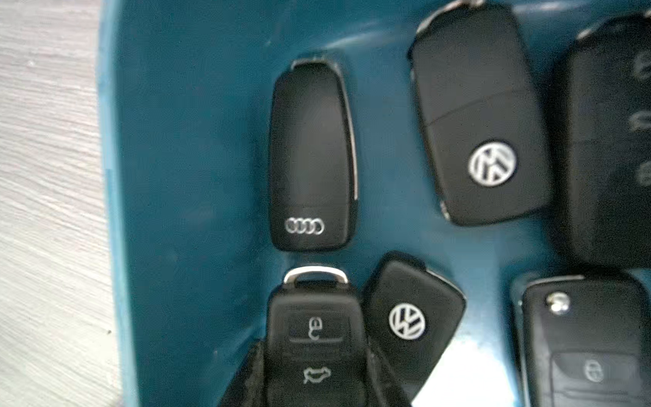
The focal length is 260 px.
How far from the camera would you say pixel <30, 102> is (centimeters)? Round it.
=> Roughly 17cm
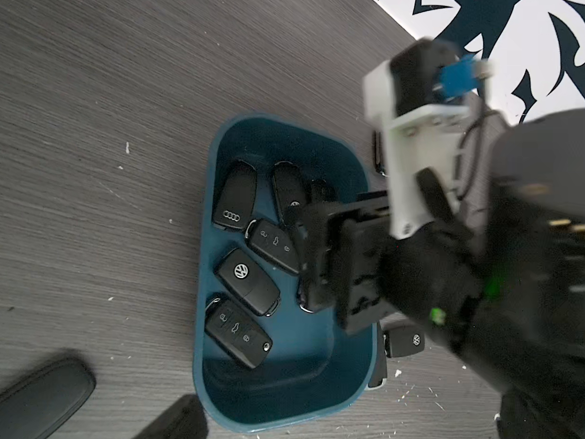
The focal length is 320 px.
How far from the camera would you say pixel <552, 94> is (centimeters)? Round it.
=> Roughly 59cm
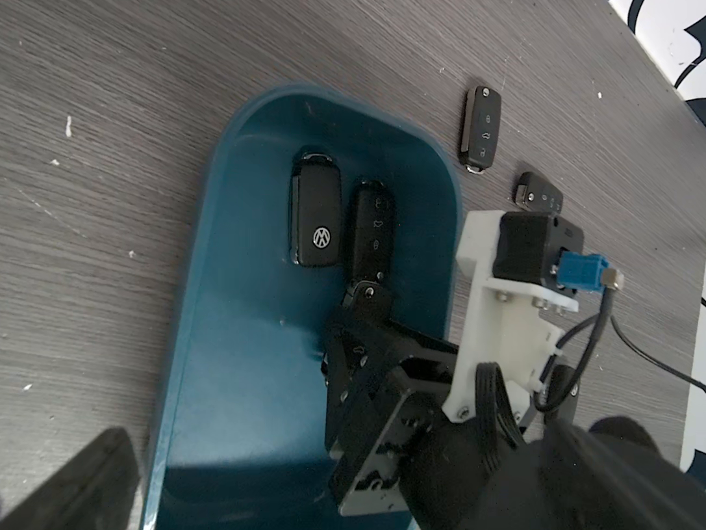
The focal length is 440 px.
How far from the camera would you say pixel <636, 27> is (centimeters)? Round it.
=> Roughly 57cm
